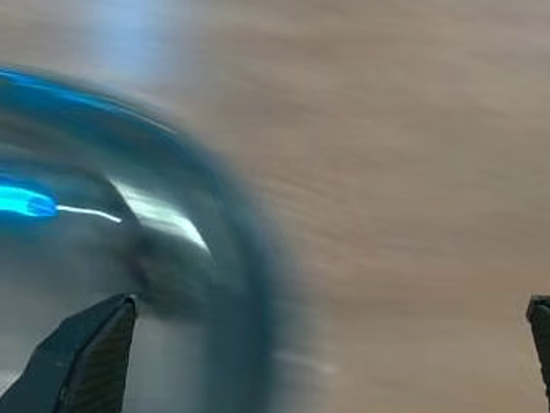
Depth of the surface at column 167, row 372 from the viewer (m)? 0.191 m
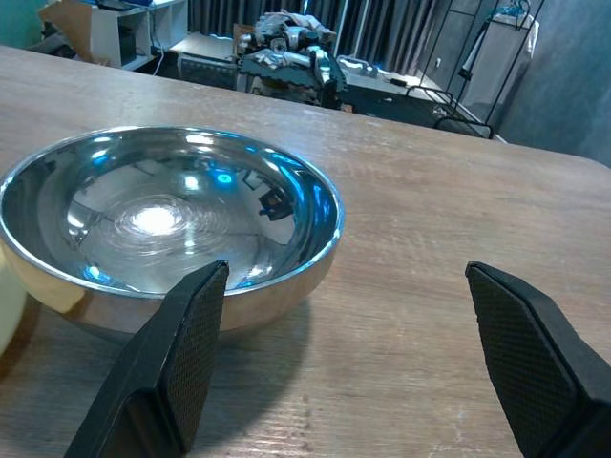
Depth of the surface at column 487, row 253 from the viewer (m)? 0.347 m
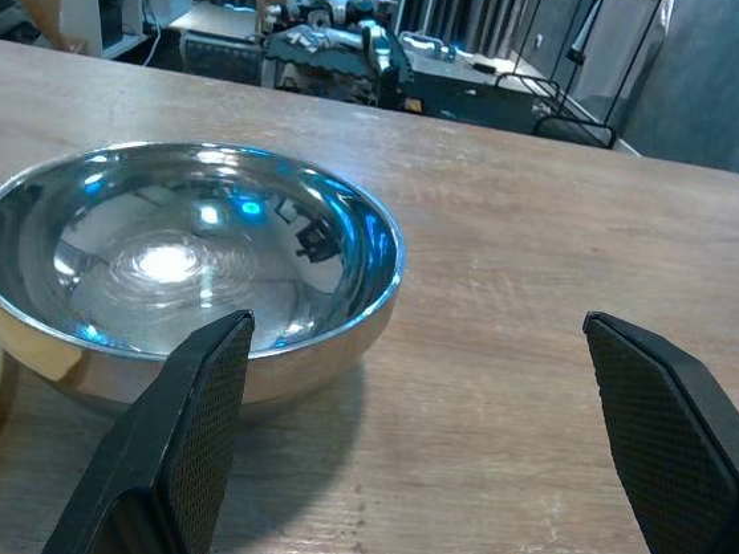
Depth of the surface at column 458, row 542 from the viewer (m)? 0.208 m
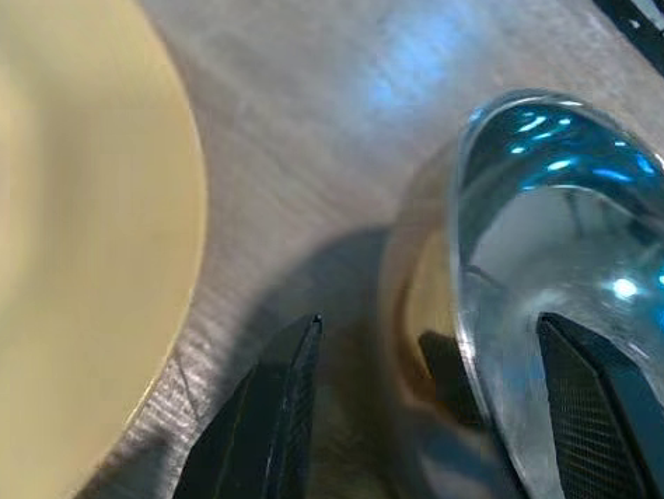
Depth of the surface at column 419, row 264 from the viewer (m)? 0.111 m
